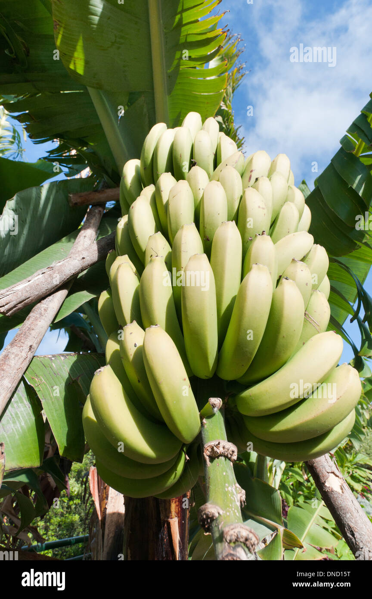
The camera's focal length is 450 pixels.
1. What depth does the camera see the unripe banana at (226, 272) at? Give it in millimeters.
587 millimeters.
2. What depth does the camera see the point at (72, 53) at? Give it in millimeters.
857 millimeters.
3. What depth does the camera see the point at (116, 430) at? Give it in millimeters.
501 millimeters.
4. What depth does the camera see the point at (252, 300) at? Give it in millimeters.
531 millimeters.
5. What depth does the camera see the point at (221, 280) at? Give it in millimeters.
586 millimeters.
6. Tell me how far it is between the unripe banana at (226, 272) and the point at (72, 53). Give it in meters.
0.580 meters.
